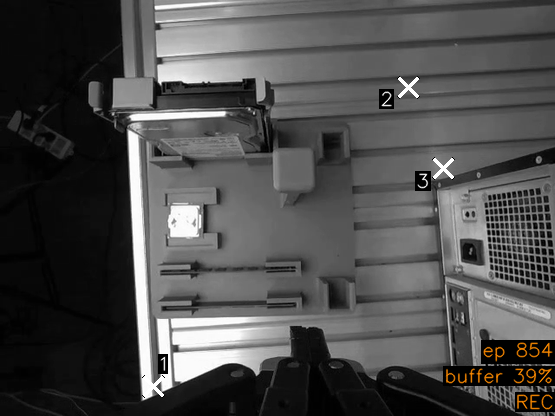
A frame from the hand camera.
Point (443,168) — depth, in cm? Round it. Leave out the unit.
38
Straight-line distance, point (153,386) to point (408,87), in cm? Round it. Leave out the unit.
43
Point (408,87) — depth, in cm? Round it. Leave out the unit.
38
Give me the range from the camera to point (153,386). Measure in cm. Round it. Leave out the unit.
37
